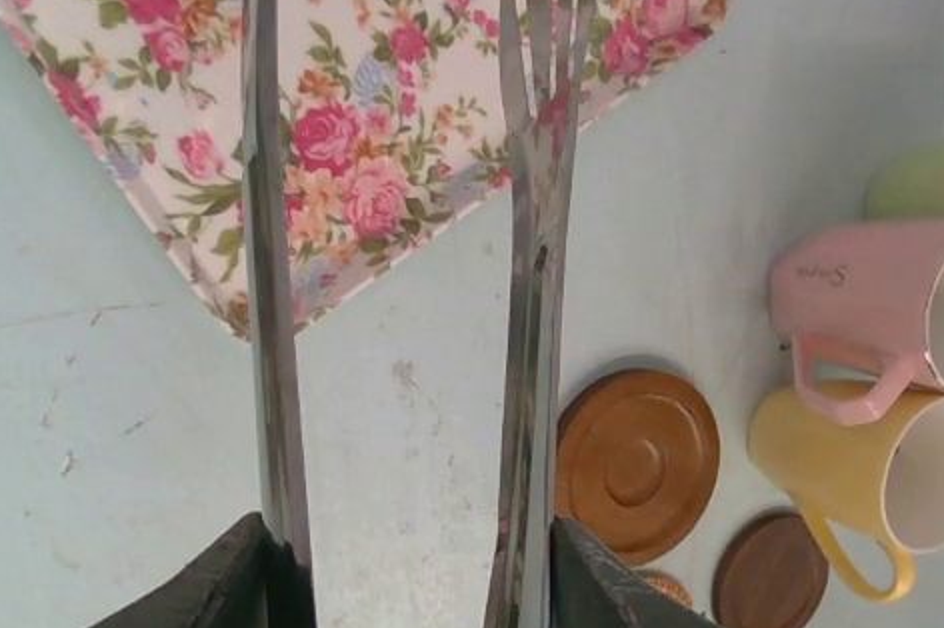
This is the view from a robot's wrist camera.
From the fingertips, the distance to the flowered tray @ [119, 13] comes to 0.272 meters.
